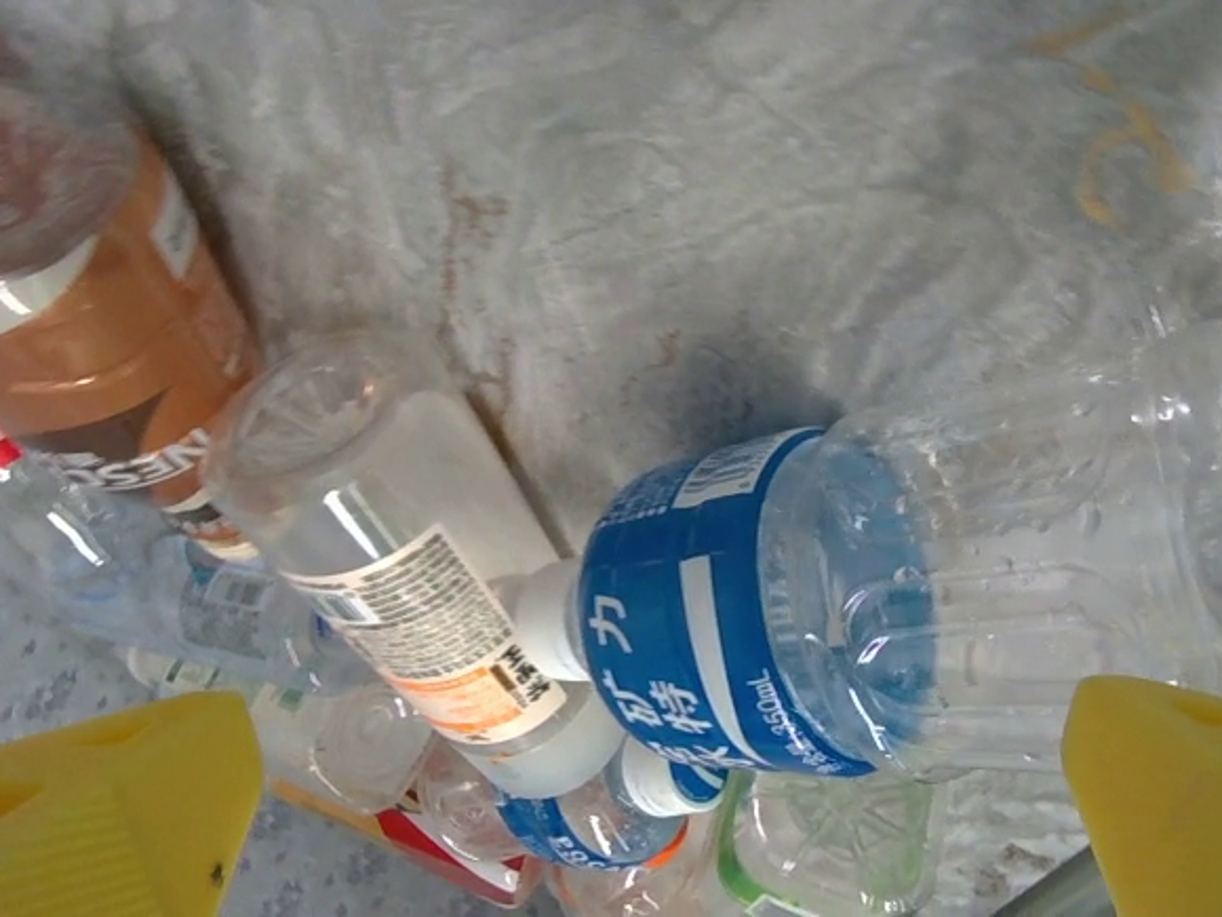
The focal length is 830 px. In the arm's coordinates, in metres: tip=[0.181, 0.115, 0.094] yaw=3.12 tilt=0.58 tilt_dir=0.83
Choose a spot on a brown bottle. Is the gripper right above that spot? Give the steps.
Brown bottle: pixel (114, 342)
Spot straight below the gripper: (842, 278)
Offset right in the picture ~ -0.128 m
Offset up in the picture ~ -0.015 m
Picture right, in the arm's axes = (cos(yaw), sin(yaw)) = (cos(3.12), sin(3.12)) = (-1.000, 0.022)
Picture up, in the arm's axes = (-sin(yaw), cos(yaw)) = (-0.022, -1.000)
Move = offset right * picture right + offset up * picture up = -0.128 * (-1.000, 0.022) + (-0.015) * (-0.022, -1.000) = (0.128, 0.012) m
Target = tip + move = (0.181, 0.115) + (0.128, 0.012) = (0.309, 0.127) m
Distance to move = sqrt(0.128**2 + 0.012**2) = 0.129 m
Lined up (within 0.02 m)? 0.129 >= 0.02, so no
